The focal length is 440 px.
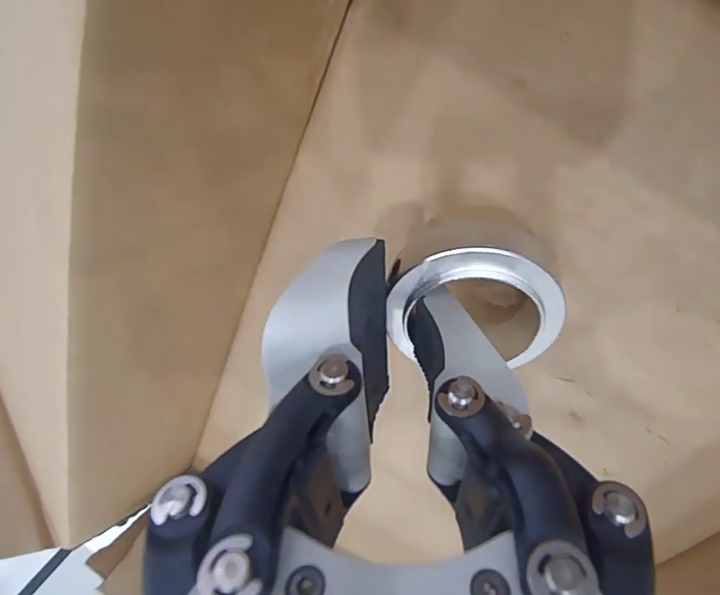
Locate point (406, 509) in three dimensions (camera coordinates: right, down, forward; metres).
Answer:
(0.022, 0.099, 0.204)

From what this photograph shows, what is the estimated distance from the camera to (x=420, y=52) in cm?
11.1

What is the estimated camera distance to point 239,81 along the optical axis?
104mm

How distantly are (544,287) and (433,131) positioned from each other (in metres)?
0.05

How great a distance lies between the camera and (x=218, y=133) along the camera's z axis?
11.1cm

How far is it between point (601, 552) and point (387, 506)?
155 mm

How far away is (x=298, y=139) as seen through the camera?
0.13 metres

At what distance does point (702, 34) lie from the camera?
0.09 m

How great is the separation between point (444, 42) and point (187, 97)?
2.54 inches

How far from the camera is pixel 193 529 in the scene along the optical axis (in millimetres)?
72

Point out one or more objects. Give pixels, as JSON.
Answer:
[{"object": "metal ring", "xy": [482, 259]}]

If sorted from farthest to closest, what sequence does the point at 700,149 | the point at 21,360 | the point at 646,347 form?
the point at 21,360 → the point at 646,347 → the point at 700,149

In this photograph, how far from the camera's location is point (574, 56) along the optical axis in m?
0.10

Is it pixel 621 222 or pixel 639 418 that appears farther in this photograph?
pixel 639 418

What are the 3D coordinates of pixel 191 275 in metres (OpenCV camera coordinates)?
(-0.054, -0.007, 0.142)

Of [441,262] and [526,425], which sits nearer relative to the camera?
[526,425]

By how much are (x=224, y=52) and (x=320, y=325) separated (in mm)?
64

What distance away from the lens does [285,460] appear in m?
0.08
